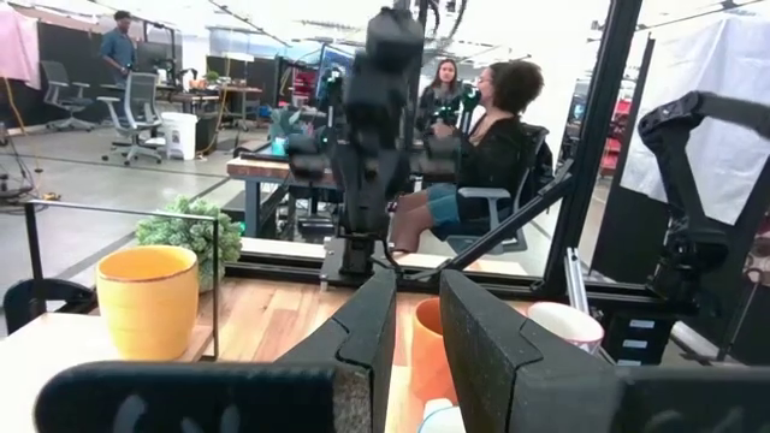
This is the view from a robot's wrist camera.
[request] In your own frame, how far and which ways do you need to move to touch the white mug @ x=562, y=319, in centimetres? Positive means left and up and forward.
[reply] (-19.4, -21.0, +29.3)
